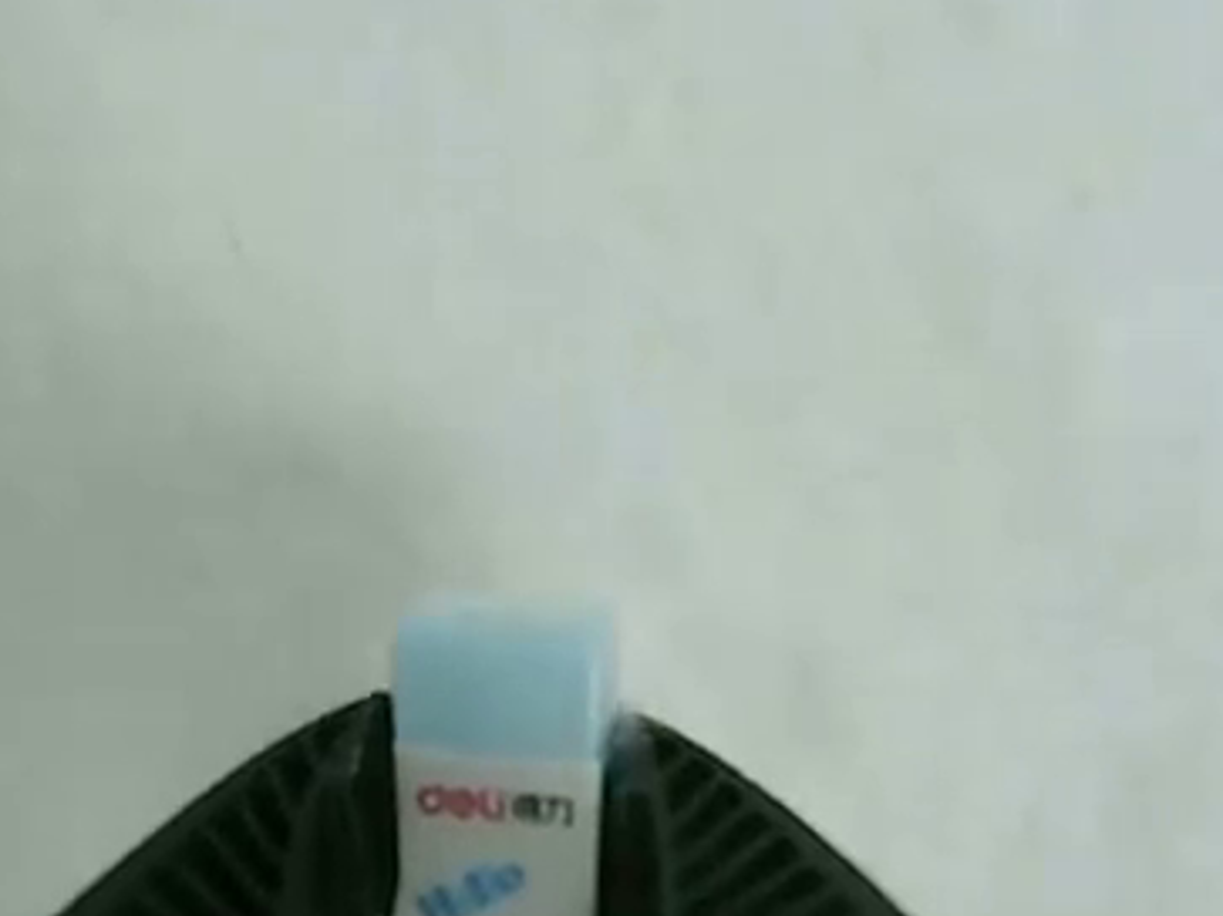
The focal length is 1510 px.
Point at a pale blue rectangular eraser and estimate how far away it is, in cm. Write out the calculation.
Position in the image: (517, 685)
Endpoints: (396, 673), (614, 688)
Size in the image = sqrt((614 - 396)^2 + (688 - 673)^2) = 219 px
Physical size ≈ 1.9 cm
Depth = focal length * physical size / size in the image = 1510 * 1.9 / 219 = 13.1 cm
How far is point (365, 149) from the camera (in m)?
0.165
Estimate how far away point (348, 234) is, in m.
0.166
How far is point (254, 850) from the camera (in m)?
0.118
